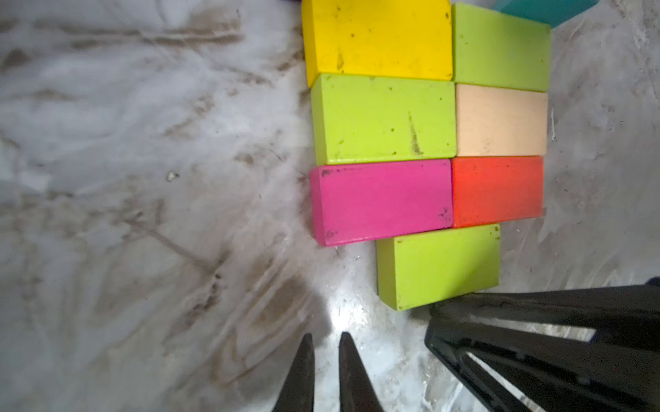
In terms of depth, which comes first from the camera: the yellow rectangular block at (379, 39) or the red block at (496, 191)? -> The yellow rectangular block.
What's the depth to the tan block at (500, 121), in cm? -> 10.8 cm.
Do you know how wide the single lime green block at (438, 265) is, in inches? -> 1.2 in.
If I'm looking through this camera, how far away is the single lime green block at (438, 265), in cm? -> 10.2 cm.
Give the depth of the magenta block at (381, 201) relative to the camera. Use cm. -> 9.1 cm.
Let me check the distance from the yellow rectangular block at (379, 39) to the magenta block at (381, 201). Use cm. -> 5.6 cm.
